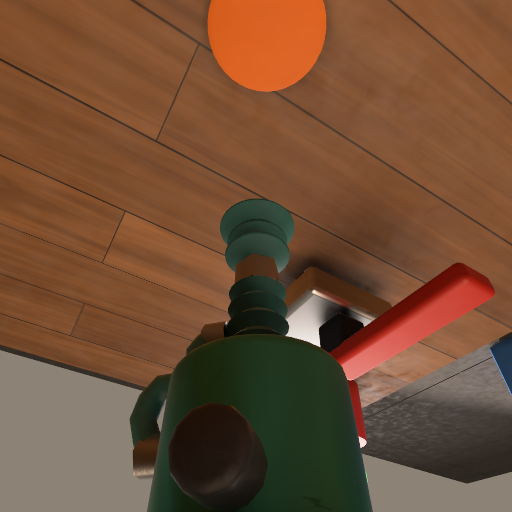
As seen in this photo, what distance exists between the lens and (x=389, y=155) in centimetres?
43.3

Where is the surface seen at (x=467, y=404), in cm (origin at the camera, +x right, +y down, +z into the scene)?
(155.3, 109.1, 272.2)

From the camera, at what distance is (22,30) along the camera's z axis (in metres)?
0.358

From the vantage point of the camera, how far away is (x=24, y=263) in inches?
23.10

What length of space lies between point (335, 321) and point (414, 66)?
31.3cm

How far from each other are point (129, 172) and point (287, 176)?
0.197 m

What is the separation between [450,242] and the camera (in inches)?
20.52

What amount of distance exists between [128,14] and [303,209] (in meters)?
0.285

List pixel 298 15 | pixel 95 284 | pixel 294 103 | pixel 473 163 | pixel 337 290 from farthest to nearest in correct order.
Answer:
1. pixel 95 284
2. pixel 337 290
3. pixel 473 163
4. pixel 294 103
5. pixel 298 15

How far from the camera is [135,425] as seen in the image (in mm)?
82

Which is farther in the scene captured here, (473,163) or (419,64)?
(473,163)

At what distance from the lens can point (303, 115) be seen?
404 millimetres

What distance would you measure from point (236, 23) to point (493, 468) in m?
4.650

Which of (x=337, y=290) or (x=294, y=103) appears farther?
(x=337, y=290)

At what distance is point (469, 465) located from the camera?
11.819 ft

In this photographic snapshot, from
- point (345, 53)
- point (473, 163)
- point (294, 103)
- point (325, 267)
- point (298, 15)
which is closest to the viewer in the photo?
point (298, 15)

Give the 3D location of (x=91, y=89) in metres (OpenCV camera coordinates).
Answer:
(-0.175, -0.177, 0.394)

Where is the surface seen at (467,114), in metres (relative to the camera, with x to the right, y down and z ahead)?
(0.226, -0.151, 0.397)

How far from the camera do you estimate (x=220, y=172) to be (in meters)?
0.458

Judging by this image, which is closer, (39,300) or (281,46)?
(281,46)

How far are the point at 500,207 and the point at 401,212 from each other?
0.405 feet

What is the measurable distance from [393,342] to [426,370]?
40.6 cm

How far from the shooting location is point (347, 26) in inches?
13.57
